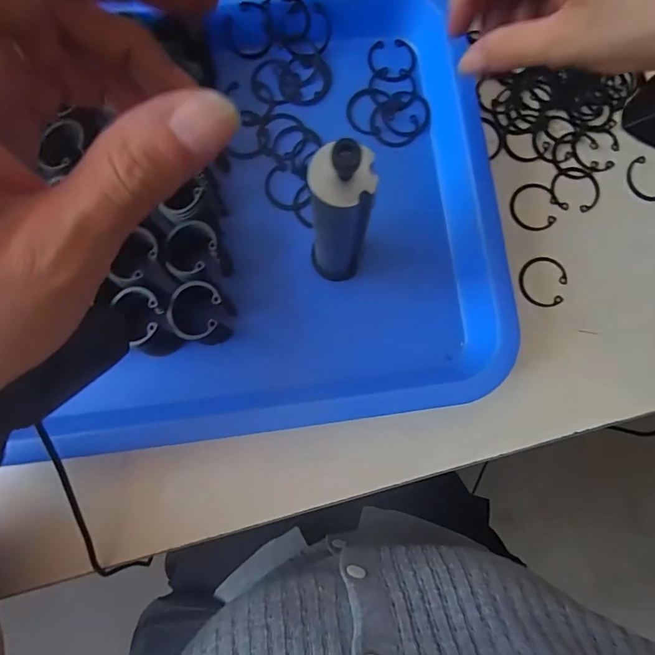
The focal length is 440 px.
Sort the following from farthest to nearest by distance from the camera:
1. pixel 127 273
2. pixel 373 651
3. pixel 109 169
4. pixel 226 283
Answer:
pixel 226 283 > pixel 127 273 > pixel 373 651 > pixel 109 169

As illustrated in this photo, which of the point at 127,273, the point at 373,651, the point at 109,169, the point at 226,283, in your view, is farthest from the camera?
the point at 226,283

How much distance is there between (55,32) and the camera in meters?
0.125

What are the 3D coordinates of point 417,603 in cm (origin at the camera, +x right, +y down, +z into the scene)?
(4.8, 14.6, 23.2)

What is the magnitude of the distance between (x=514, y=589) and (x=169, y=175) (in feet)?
0.851

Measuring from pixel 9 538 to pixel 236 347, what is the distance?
178mm

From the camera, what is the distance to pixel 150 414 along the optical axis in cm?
27.3

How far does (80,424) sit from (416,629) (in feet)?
0.686

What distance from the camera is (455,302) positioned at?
0.311 metres

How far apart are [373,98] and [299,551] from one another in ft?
1.176

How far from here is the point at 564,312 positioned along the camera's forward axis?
0.312 m

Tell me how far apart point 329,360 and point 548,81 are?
0.268m

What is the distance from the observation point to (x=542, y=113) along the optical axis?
0.328m

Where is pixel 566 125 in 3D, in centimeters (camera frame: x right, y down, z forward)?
(18.0, -15.2, 32.9)

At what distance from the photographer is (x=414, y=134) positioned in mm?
324

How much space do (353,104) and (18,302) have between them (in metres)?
0.289

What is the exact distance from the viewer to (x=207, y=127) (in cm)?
10.2

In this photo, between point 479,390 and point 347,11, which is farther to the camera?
point 347,11

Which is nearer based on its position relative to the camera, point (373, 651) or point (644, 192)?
point (373, 651)

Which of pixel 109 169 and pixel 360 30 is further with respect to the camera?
pixel 360 30

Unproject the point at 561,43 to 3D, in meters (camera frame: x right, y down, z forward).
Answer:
(0.104, -0.127, 0.196)

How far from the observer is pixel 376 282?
1.069 feet

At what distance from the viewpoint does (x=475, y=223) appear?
0.952 feet
